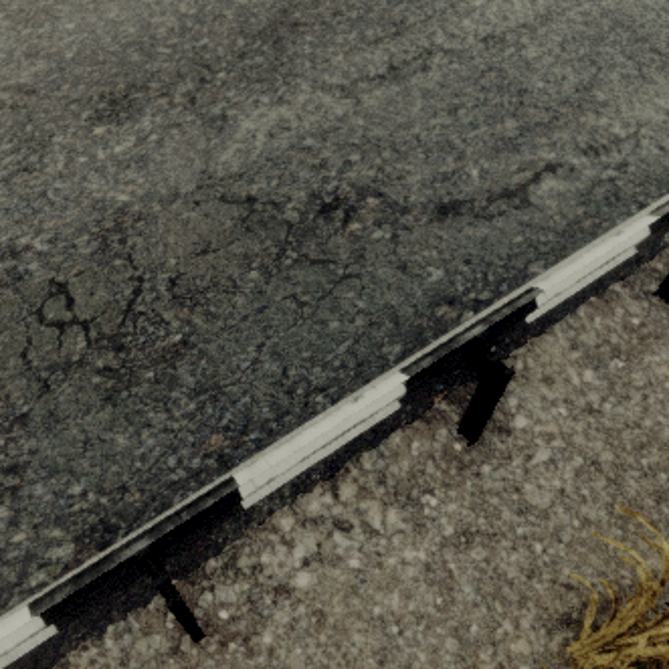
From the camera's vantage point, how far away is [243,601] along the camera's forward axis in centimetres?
350

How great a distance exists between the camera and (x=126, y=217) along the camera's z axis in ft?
15.7

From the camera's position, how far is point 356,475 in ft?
12.9

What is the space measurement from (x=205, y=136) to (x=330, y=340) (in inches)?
85.2

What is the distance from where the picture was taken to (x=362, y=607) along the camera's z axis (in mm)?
3531

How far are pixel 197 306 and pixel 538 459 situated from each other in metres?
2.47

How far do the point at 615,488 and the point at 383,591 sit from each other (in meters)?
1.63

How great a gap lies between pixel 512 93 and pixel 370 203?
75.2 inches

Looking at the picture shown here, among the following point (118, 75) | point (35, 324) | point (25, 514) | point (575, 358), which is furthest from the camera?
point (118, 75)

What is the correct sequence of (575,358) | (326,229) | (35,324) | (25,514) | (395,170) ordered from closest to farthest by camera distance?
1. (25,514)
2. (35,324)
3. (575,358)
4. (326,229)
5. (395,170)

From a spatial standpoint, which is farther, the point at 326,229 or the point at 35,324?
the point at 326,229

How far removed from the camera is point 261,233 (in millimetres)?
4797

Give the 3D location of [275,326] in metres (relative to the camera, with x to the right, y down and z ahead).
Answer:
(-0.39, -0.04, 4.36)

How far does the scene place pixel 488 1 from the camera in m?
6.70

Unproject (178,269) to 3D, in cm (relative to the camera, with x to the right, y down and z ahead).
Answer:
(-109, -44, 456)

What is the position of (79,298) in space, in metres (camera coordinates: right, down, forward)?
(-1.72, -0.23, 4.36)

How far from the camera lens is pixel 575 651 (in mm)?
3386

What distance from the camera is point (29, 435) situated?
380 cm

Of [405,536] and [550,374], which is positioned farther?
[550,374]

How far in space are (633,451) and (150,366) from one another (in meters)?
3.17

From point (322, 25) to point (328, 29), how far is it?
8cm

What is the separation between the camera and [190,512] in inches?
111

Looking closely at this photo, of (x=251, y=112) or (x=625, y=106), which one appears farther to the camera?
(x=625, y=106)
